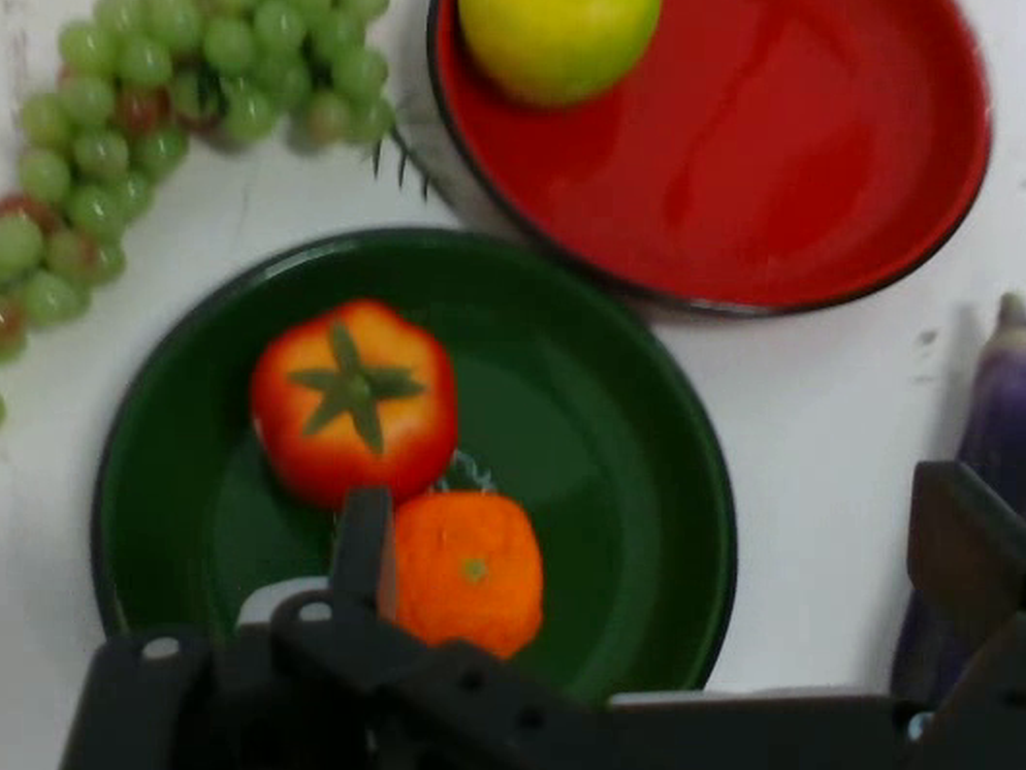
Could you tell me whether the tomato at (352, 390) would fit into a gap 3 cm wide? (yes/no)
no

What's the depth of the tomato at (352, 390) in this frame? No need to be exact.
Estimated at 39 cm.

